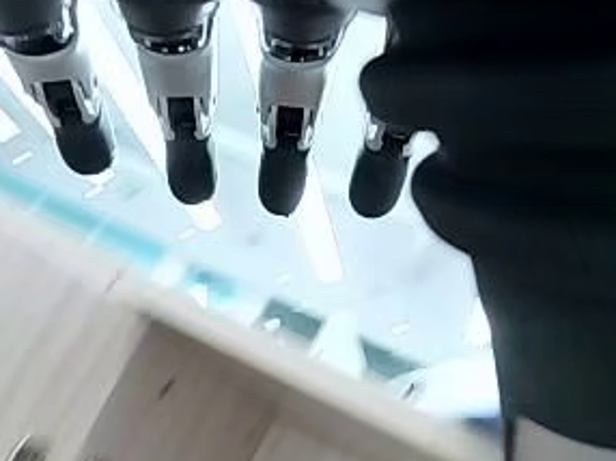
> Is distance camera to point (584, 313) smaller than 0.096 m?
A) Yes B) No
A) Yes
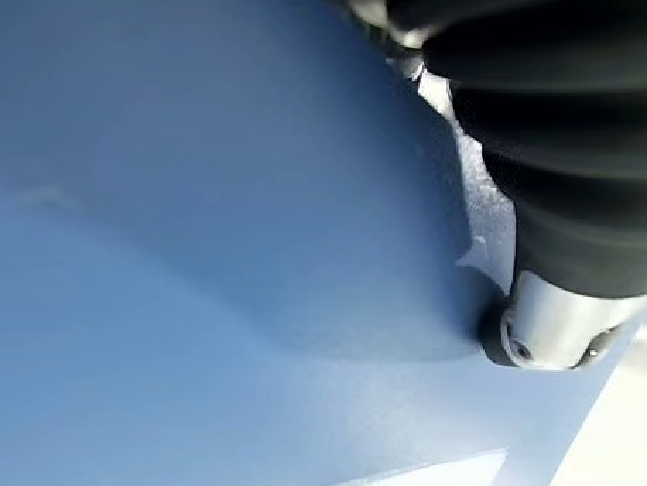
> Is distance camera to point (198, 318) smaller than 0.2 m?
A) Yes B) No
A) Yes
